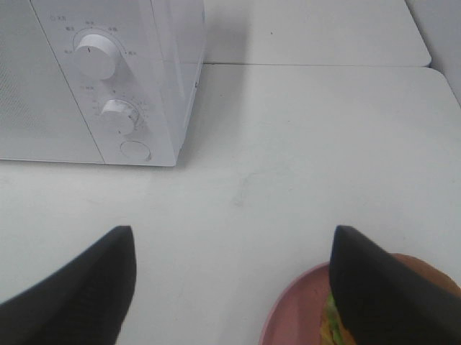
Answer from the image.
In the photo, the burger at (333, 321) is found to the right of the gripper.
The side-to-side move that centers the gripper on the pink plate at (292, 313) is 6 cm to the right.
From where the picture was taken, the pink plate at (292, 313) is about 34 cm away.
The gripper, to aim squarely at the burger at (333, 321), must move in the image down.
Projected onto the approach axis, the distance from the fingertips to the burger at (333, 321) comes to 12 cm.
